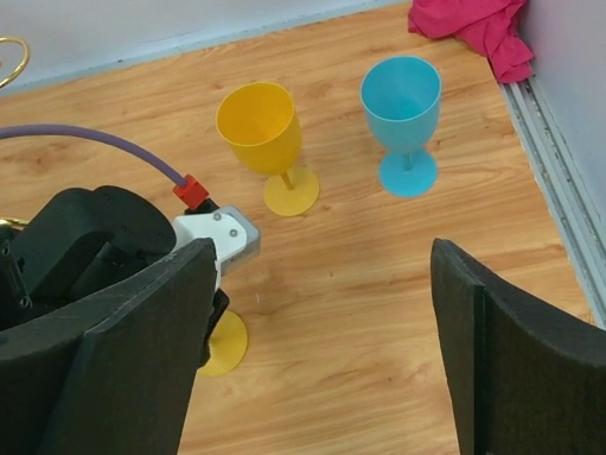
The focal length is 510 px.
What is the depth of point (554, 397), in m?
0.06
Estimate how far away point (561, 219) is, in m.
0.62
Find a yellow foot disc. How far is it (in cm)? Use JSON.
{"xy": [229, 337], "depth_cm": 57.9}
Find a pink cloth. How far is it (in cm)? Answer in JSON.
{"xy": [470, 1], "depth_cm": 70.9}
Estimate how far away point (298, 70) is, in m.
0.77
